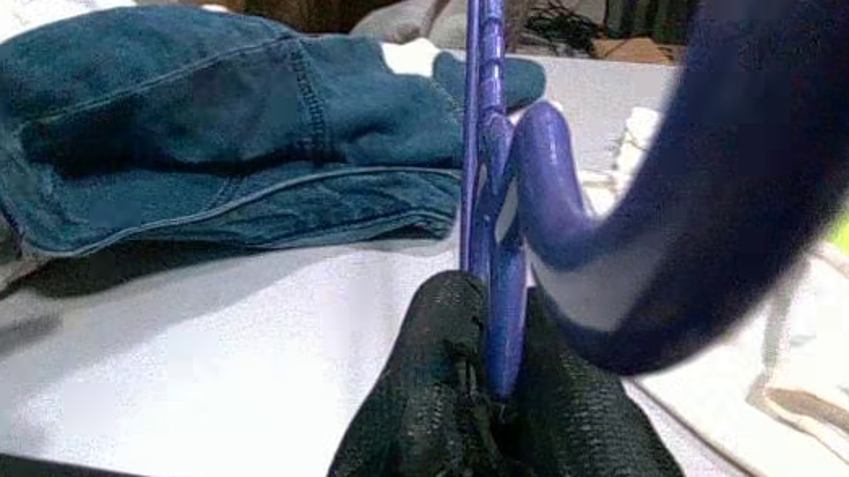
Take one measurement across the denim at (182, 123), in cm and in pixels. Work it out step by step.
True size ≈ 12.6 cm
Edges: (178, 7), (187, 238)
Size in pixels = √((187 − 178)² + (238 − 7)²) = 231 px
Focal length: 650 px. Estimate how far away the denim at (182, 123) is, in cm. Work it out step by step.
Depth = focal length × true size ÷ size in pixels = 650 × 12.6 ÷ 231 = 35.5 cm
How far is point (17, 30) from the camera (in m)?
0.363
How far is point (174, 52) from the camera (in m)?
0.328
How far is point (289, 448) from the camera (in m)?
0.250
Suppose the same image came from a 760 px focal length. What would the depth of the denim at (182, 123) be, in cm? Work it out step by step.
Depth = focal length × true size ÷ size in pixels = 760 × 12.6 ÷ 231 = 41.5 cm
